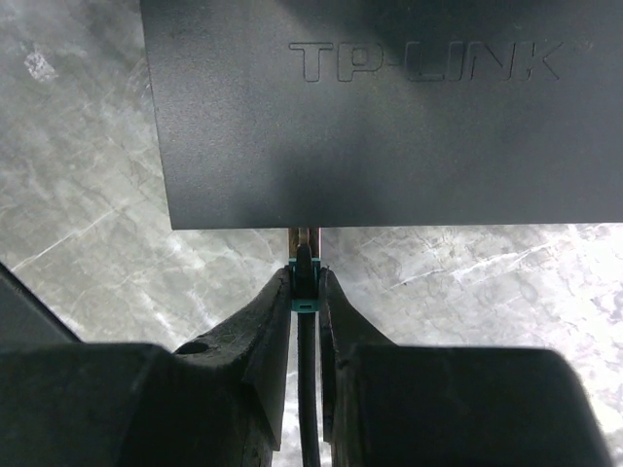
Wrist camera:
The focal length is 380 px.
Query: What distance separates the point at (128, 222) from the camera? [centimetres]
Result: It's about 14.9 centimetres away.
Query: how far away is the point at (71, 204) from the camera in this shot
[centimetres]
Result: Close to 14.6 centimetres.
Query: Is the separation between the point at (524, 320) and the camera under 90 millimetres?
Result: No
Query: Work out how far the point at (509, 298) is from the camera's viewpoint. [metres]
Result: The point at (509, 298) sits about 0.163 metres away.
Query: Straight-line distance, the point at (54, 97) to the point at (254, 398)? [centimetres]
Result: Best guess: 12.9 centimetres.
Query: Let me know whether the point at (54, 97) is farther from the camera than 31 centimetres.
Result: No
